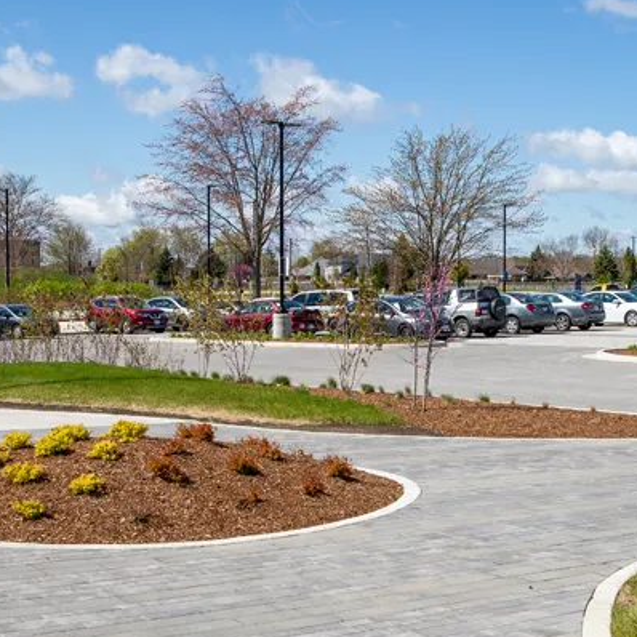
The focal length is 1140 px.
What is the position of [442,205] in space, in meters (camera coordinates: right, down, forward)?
(5.58, -5.10, 51.97)

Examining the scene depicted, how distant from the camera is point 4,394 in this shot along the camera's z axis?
18.1 meters

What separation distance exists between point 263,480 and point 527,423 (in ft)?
19.9

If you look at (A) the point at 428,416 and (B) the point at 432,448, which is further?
(A) the point at 428,416

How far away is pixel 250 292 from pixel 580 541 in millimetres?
51092

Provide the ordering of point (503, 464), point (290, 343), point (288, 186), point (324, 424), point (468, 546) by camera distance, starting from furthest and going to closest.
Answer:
point (288, 186) → point (290, 343) → point (324, 424) → point (503, 464) → point (468, 546)

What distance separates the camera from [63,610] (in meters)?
6.31

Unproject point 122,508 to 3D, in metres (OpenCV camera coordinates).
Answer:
(-1.50, 1.45, 8.59)

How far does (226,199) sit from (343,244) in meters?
11.6

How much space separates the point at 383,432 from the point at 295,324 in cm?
2511

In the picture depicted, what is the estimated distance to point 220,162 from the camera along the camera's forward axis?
2017 inches

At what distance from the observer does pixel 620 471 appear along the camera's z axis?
11.1m

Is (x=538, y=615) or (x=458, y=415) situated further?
(x=458, y=415)

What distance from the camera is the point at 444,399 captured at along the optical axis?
56.4 ft

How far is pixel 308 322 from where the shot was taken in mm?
39254

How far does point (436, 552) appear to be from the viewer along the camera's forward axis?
7.77 m

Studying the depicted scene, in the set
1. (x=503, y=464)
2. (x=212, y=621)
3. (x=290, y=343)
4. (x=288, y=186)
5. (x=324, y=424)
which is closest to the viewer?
(x=212, y=621)

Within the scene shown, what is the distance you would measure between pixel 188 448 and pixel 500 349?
22.9m

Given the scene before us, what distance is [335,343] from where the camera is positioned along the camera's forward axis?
113 ft

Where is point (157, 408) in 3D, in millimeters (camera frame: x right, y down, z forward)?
(-2318, 1304, 16256)

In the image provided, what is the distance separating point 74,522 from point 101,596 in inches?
70.0

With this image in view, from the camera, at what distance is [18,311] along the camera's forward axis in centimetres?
4046

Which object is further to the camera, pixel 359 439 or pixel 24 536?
pixel 359 439
